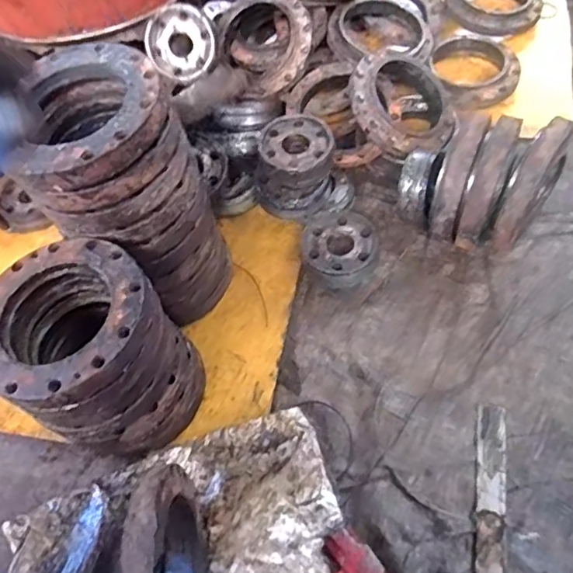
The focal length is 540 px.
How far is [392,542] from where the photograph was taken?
0.667m

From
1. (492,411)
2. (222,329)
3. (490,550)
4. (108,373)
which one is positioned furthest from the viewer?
(222,329)

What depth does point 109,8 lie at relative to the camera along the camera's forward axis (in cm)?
91.2

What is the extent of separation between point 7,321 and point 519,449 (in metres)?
0.658

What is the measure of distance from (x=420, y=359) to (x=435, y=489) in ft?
0.592

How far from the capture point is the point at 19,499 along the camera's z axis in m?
0.768

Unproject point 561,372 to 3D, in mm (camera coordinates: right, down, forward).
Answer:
(386, 120, 762)

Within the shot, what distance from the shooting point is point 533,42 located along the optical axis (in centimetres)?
113.5

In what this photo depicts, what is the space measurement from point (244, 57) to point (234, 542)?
0.826 meters

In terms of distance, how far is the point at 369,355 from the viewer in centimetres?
80.3

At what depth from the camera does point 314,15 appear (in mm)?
1010

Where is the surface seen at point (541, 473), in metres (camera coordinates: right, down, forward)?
(0.329, 0.241, 0.700)

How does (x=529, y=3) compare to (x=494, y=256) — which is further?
(x=529, y=3)

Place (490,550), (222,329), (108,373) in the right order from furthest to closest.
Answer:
(222,329)
(490,550)
(108,373)

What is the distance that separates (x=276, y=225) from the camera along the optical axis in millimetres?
950

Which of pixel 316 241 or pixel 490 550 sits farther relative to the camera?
pixel 316 241

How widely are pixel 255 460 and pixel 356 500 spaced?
0.462 feet

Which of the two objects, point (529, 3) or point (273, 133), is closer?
point (273, 133)

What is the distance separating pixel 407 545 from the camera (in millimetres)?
669

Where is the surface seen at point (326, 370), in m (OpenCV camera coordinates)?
(0.059, 0.125, 0.804)

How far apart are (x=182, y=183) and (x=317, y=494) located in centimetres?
43.2

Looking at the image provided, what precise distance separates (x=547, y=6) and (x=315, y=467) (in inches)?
42.83

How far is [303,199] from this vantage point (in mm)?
871
